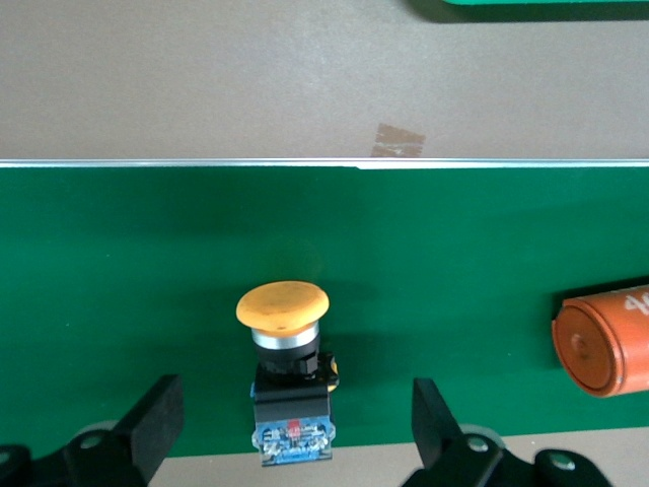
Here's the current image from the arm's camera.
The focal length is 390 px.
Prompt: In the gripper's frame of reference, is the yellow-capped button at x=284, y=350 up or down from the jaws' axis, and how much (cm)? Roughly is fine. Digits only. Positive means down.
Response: -2

